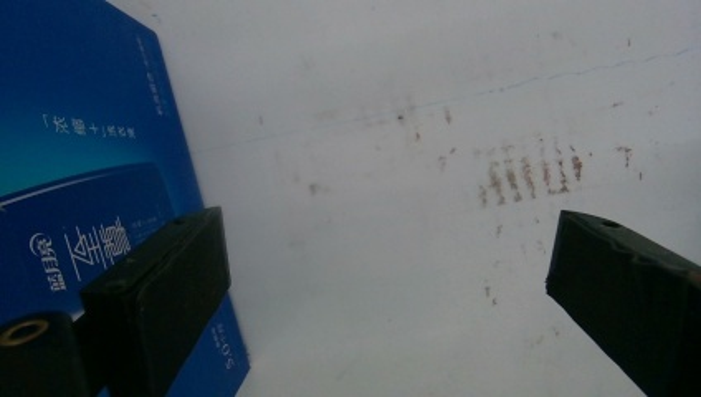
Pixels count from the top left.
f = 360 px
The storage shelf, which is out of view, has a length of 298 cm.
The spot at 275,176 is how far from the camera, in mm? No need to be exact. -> 250 mm
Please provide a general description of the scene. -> Two black gripper jaws extend over a white surface marked with brownish stains and a thin, faint line. A package printed with pale characters lies partly in view at the left, and the area between the jaws holds no object.
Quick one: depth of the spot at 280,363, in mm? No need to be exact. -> 269 mm
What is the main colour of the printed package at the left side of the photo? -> The printed package is mainly blue.
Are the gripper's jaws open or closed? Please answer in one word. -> Open
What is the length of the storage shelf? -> 298 cm
